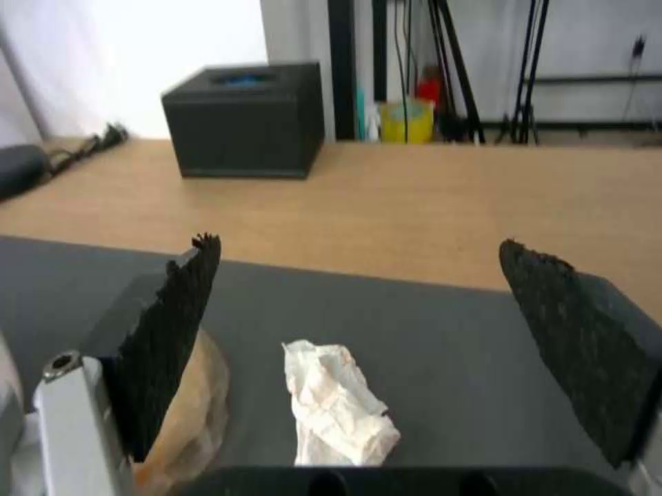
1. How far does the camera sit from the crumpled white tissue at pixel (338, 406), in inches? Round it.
8in
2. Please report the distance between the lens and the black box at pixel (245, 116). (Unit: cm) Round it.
44cm
